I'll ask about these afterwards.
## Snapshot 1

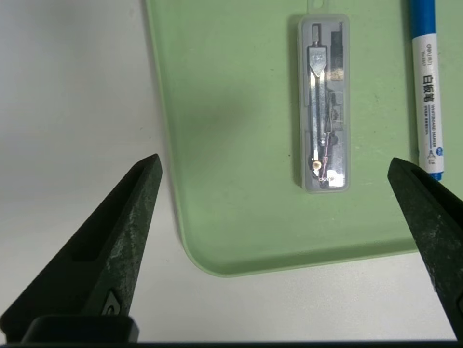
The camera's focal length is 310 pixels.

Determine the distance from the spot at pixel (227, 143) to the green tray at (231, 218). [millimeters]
The distance separating the spot at pixel (227, 143) and the green tray at (231, 218) is roughly 58 millimetres.
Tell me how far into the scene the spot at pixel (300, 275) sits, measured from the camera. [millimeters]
The spot at pixel (300, 275) sits 250 millimetres from the camera.
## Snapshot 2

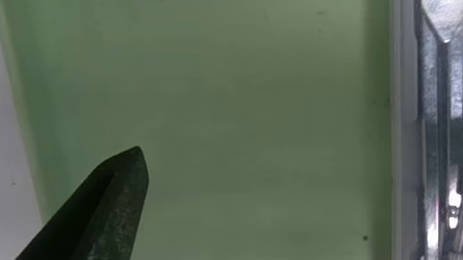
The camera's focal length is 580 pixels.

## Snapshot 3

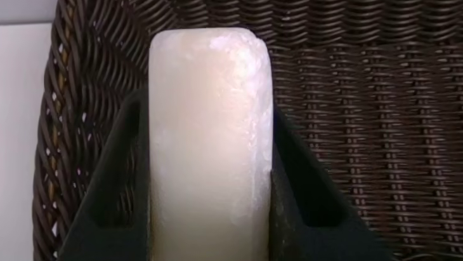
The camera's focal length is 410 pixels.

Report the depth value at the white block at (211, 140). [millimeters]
The distance between the lens and the white block at (211, 140) is 92 millimetres.
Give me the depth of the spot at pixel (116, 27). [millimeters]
The spot at pixel (116, 27) lies at roughly 202 millimetres from the camera.
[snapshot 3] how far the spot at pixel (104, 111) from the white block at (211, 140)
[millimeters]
distance from the spot at pixel (104, 111) to the white block at (211, 140) is roughly 113 millimetres
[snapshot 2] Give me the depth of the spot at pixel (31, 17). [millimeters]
The camera sees the spot at pixel (31, 17) at a depth of 170 millimetres.
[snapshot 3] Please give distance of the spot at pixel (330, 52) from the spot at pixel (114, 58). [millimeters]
From the spot at pixel (330, 52) to the spot at pixel (114, 58) it is 137 millimetres.
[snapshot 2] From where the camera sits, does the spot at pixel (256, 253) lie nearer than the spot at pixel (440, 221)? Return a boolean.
False
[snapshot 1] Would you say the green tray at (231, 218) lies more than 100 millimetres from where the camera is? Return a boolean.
True
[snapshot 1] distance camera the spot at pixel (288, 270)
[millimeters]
The spot at pixel (288, 270) sits 249 millimetres from the camera.
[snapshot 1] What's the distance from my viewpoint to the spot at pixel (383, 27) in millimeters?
The distance between the camera and the spot at pixel (383, 27) comes out to 222 millimetres.
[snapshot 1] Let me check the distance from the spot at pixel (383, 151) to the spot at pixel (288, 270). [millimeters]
distance from the spot at pixel (383, 151) to the spot at pixel (288, 270) is roughly 120 millimetres
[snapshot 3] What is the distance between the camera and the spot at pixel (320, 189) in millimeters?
The range from the camera to the spot at pixel (320, 189) is 93 millimetres.
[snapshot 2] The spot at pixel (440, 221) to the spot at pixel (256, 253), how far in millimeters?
The straight-line distance between the spot at pixel (440, 221) and the spot at pixel (256, 253) is 54 millimetres.
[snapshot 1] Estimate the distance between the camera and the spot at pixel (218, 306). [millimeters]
The spot at pixel (218, 306) is at a depth of 254 millimetres.
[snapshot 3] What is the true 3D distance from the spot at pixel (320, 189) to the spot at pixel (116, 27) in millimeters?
In the real scene, the spot at pixel (320, 189) and the spot at pixel (116, 27) are separated by 149 millimetres, point to point.
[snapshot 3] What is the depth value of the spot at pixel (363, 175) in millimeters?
The depth at the spot at pixel (363, 175) is 247 millimetres.
